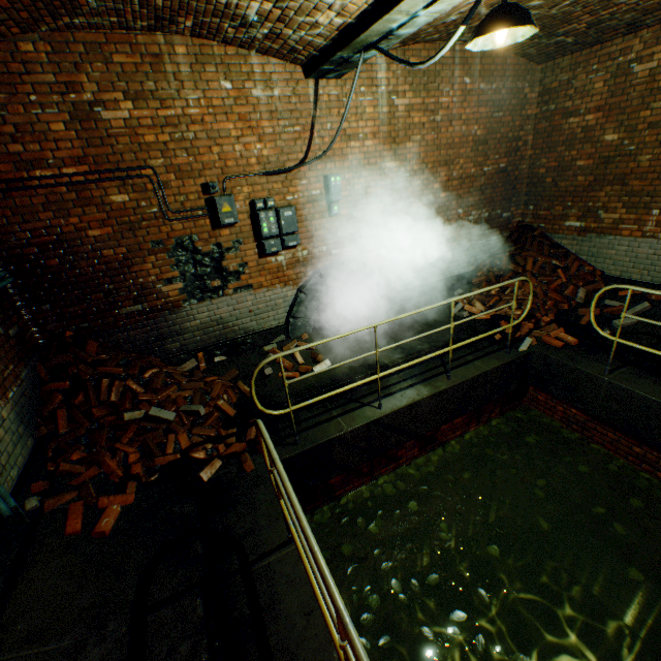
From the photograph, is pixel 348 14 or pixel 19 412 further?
pixel 19 412

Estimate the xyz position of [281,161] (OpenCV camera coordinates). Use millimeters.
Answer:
(-743, -2557, 5004)

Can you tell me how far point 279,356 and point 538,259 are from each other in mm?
6098

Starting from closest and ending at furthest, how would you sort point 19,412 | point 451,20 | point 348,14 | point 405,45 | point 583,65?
point 348,14 → point 19,412 → point 451,20 → point 405,45 → point 583,65

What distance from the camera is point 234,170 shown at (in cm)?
478

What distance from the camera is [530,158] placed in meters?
7.01

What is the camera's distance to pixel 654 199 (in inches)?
214

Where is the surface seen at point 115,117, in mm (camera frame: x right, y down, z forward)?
(-2622, -2596, 4023)

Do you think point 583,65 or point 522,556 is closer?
point 583,65

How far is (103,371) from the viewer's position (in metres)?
4.51

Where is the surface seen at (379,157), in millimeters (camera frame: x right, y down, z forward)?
(839, -2959, 5652)

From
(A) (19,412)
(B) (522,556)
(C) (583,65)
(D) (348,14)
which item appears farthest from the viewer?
(B) (522,556)

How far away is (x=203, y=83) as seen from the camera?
428 centimetres

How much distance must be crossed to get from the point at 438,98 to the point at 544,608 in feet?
31.1

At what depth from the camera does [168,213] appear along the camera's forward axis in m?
4.61

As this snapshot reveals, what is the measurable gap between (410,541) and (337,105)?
7558 mm

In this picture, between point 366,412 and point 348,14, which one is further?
point 366,412

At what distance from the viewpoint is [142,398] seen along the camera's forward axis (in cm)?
452

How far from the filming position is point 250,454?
4.12m

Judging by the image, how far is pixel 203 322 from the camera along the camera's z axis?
534 cm

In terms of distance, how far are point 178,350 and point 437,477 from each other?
4881mm

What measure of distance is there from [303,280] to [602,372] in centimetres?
480

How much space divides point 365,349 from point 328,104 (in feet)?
12.8
